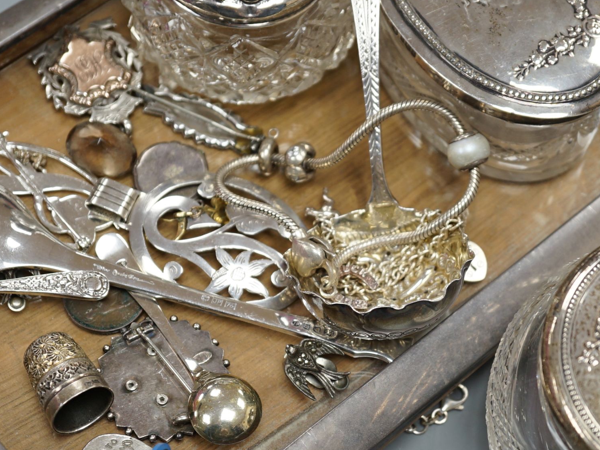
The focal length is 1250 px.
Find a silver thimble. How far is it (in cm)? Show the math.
Pixel: (67, 383)
Edges: (39, 336), (91, 424)
Apparent size = sqrt((91 - 39)**2 + (424 - 336)**2) = 102 px
True size ~ 2.3 cm
Distance from the camera = focal length * true size / apparent size = 1250 * 2.3 / 102 = 28.2 cm
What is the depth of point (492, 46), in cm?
29.8
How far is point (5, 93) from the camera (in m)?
0.315
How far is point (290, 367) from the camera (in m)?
0.288
